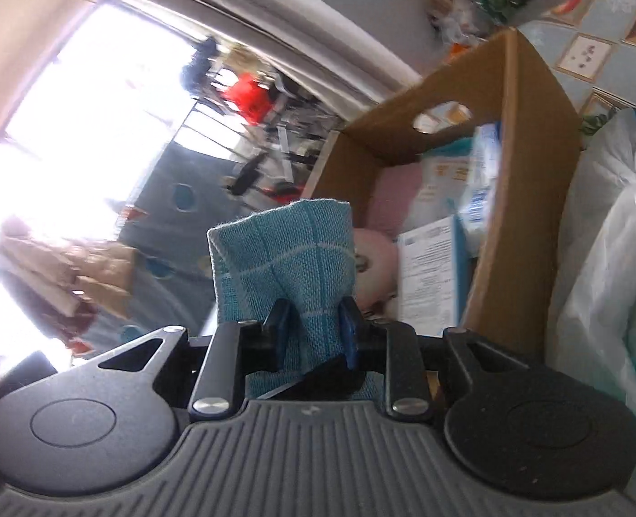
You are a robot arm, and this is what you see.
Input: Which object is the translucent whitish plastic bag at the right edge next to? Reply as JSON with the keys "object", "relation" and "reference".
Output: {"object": "plastic bag", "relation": "next to", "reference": "cardboard box"}
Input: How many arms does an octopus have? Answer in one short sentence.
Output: An octopus has eight arms.
Input: Which is nearer in depth, the cardboard box at (x=528, y=187) or the spot at pixel (x=161, y=296)?
Output: cardboard box at (x=528, y=187)
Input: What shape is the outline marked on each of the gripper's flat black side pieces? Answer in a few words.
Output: Round, like an oval
Input: the depth at the spot at pixel (x=394, y=16), in metres? Just the number.
Output: 1.28
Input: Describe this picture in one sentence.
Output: A black gripper holds a folded blue cloth in front of an open cardboard box of packets and other items, with a bright window and clutter in the background.
